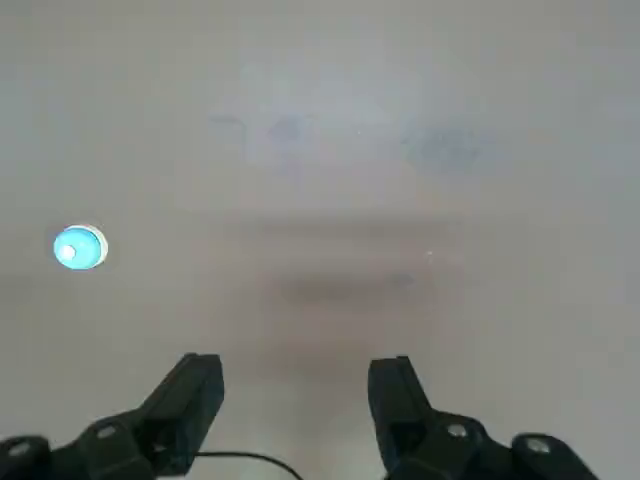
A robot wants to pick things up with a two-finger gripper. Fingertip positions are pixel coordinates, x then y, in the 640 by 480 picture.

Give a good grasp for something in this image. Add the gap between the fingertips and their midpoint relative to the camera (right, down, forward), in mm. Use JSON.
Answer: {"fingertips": [[69, 218], [97, 272]], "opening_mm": 82, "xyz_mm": [-337, 3, 540]}

